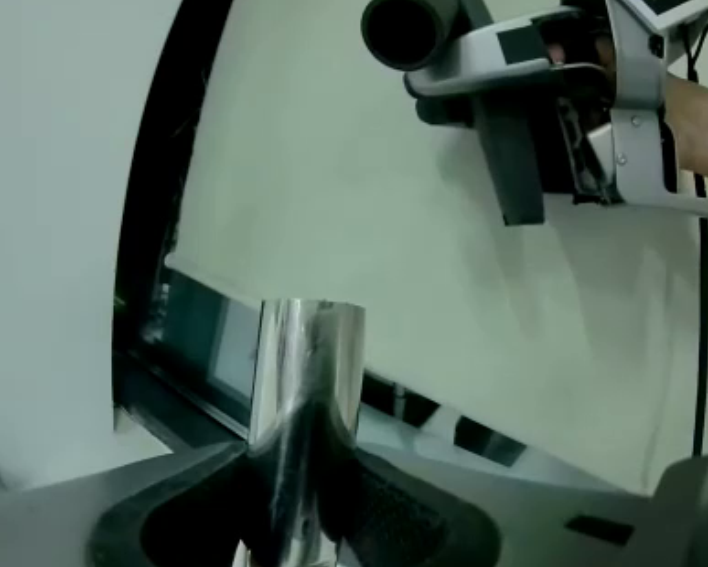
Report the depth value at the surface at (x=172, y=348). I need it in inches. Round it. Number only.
16
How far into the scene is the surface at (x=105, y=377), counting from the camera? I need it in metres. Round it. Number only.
0.26
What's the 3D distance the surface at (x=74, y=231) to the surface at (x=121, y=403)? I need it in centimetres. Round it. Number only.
34
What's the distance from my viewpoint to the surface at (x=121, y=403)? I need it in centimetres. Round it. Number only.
35
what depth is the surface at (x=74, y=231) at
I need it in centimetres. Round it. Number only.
19
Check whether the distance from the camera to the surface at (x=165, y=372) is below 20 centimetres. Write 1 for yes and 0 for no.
0
